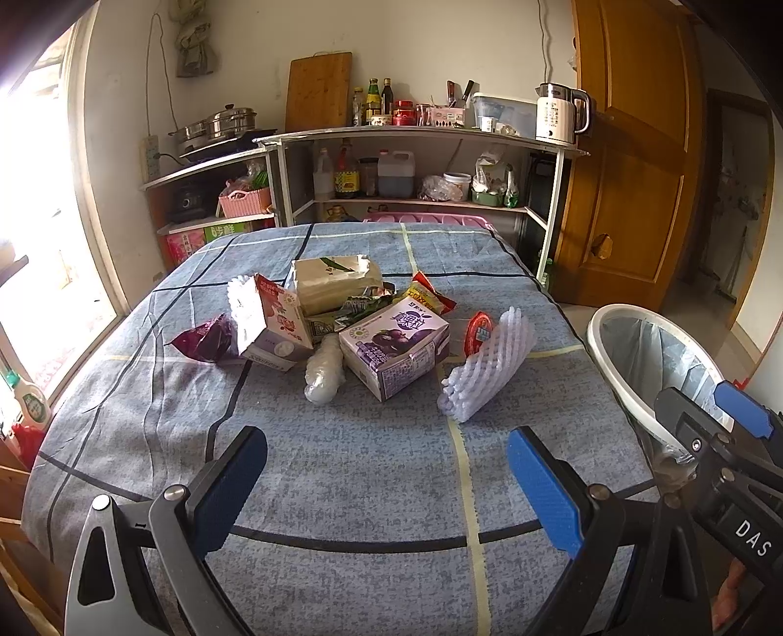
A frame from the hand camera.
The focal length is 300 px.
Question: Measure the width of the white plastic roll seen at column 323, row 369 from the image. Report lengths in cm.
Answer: 2.8 centimeters.

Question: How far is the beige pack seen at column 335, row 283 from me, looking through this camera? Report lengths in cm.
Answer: 27.5 centimeters.

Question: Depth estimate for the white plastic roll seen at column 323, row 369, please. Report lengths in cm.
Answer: 21.2 centimeters.

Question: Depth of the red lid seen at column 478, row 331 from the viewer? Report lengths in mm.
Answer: 235 millimeters.

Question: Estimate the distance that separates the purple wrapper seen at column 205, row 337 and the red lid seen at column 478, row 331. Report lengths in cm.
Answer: 22.9 centimeters.

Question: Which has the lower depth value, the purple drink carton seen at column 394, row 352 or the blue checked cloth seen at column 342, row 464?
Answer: The blue checked cloth.

